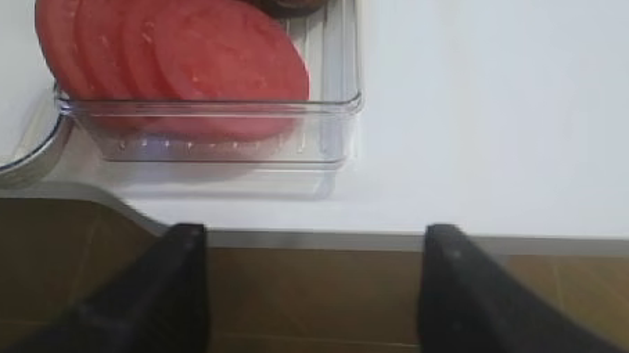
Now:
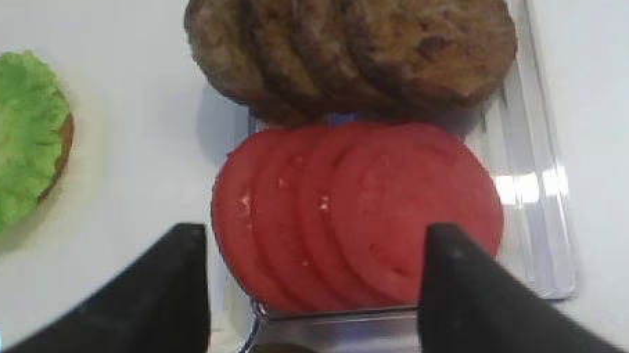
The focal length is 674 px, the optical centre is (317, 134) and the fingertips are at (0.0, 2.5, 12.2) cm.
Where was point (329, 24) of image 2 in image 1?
out of view
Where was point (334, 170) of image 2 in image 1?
[164, 7]
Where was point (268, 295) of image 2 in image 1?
[73, 79]
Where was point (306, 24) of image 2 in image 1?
out of view
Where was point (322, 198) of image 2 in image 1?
[147, 23]
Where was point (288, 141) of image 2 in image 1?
out of view
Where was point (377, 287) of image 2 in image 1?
[183, 95]
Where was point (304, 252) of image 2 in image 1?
[119, 58]
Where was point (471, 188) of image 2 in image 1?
[285, 67]
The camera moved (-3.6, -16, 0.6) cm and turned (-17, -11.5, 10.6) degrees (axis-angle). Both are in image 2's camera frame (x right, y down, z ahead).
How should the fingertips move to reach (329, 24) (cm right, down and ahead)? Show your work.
Same point in image 1: out of view, so can't triangulate
Depth ~ 30.0 cm
Right of the camera = (x - centre x) * depth / focal length = (329 - 317) * 30.0 / 674 = 0.5 cm
Down from the camera = (y - centre y) * depth / focal length = (24 - 134) * 30.0 / 674 = -4.9 cm
Offset = (right, down, depth) - fingertips = (0.5, -4.9, 30.0) - (0.0, 2.5, 12.2) = (0.5, -7.4, 17.8) cm
Would closing now pinch that exact spot? no
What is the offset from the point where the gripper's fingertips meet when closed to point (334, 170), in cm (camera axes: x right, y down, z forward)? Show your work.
Same point in image 1: (164, 7)
Lens distortion: small
Without the rotation = (164, 7) rotated by (17, 11.5, -10.6) degrees = (252, -190)
Parallax in y = -190 - 170 = -360 px
Pixels from centre = -190 - 134 = -324 px
Depth = (focal length * move down - pixels from centre * move ahead) / parallax = (674 * (-16) - (-324) * 0.6) / (-360) = (-10784 - (-194.4)) / (-360) = -10589.6 / (-360) = 29.4 cm
Right of the camera = (x - centre x) * depth / focal length = (334 - 317) * 29.4 / 674 = 0.7 cm
Down from the camera = (y - centre y) * depth / focal length = (170 - 134) * 29.4 / 674 = 1.6 cm
Offset = (right, down, depth) - fingertips = (0.7, 1.6, 29.4) - (0.0, 2.5, 12.2) = (0.7, -0.9, 17.2) cm
Would closing now pinch that exact spot? no
